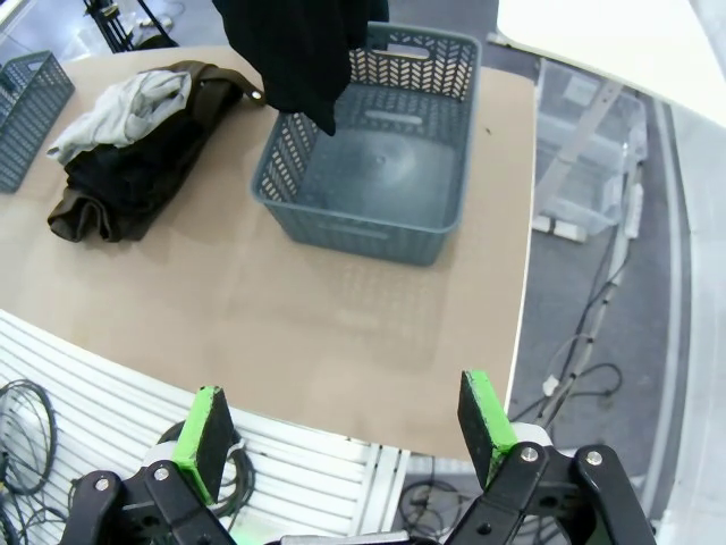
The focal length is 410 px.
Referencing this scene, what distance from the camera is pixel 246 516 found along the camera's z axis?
0.558 metres

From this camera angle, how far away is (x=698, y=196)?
130.8 centimetres

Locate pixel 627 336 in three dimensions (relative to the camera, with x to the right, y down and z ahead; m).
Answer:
(0.992, 0.209, 1.315)

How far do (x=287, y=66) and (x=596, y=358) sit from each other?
1.400m

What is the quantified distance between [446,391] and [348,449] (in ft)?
0.673

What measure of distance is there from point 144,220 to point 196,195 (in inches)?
3.45

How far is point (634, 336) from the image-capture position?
1.312 m

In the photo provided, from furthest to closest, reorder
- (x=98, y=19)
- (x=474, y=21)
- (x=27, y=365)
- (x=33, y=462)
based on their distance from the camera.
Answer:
(x=474, y=21) > (x=98, y=19) > (x=27, y=365) > (x=33, y=462)

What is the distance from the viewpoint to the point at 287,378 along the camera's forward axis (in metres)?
0.483

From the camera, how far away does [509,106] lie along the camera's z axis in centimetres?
58.2

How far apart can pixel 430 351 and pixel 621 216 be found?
1.404m

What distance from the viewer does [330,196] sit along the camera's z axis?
548mm

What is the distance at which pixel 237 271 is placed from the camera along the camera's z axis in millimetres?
528

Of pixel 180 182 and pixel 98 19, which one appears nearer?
pixel 180 182

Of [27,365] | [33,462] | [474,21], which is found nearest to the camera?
[33,462]

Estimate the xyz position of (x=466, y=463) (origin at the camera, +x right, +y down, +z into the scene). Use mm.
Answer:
(329, 580, 1195)

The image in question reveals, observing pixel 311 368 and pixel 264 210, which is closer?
pixel 311 368

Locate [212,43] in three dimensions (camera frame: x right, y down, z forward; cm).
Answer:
(-82.6, -130.2, 190.5)

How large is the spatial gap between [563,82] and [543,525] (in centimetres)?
181.0

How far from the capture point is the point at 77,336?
518 millimetres

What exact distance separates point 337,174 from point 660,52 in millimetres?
786

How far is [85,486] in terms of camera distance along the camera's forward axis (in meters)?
0.074
